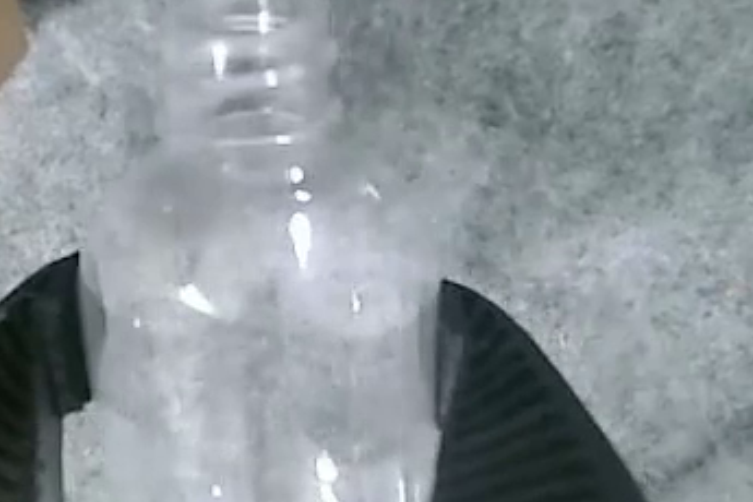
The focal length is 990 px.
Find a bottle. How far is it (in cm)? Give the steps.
Pixel: (258, 287)
Edges: (103, 330), (428, 330)
Size in the image = 428 - 103 = 325 px
Real size: about 4.1 cm
Depth = focal length * real size / size in the image = 990 * 4.1 / 325 = 12.5 cm
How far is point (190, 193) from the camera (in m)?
0.124
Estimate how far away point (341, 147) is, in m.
0.124
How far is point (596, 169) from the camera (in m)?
0.130
